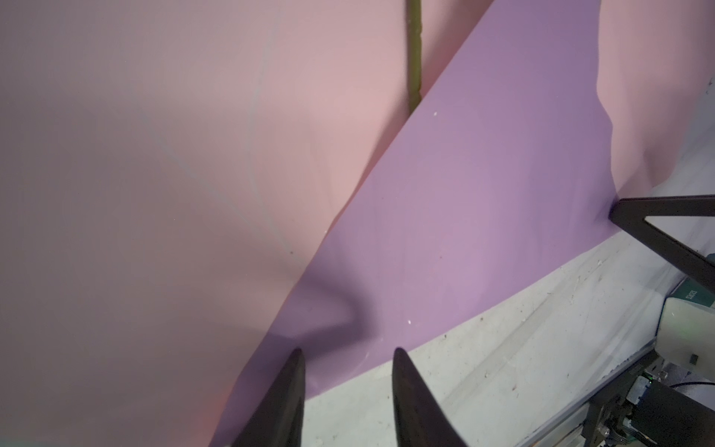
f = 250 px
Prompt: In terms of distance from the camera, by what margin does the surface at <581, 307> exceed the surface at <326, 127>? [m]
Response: 0.126

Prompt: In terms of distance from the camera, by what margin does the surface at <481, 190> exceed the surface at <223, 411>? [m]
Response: 0.028

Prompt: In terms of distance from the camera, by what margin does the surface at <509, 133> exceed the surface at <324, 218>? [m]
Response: 0.027

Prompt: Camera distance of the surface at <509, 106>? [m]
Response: 0.112

